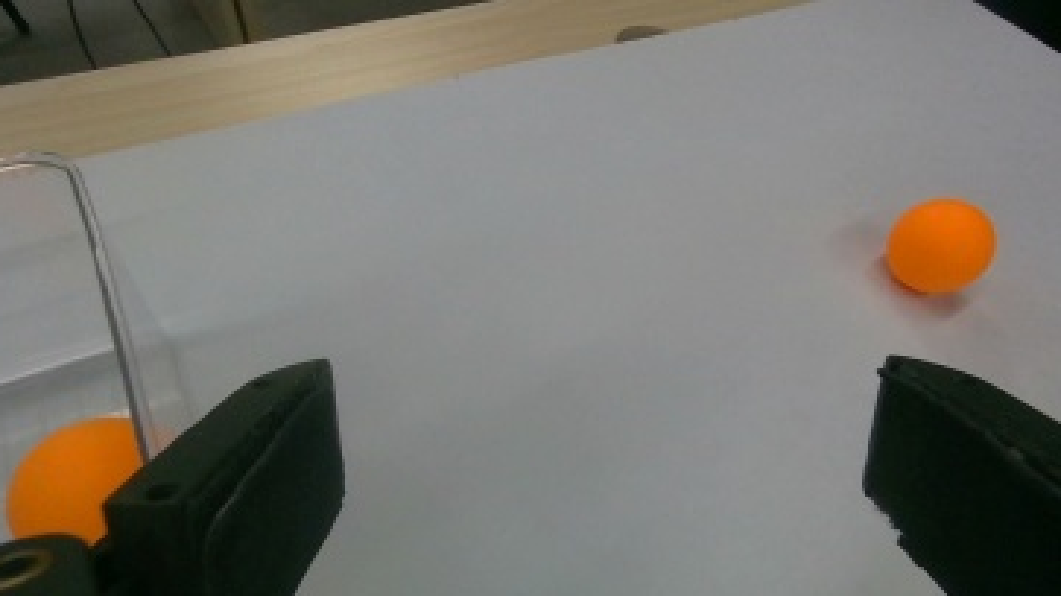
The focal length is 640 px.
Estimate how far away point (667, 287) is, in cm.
26.6
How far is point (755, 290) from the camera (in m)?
0.27
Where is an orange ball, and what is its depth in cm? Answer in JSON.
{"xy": [942, 241], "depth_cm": 25.5}
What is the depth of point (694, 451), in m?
0.22
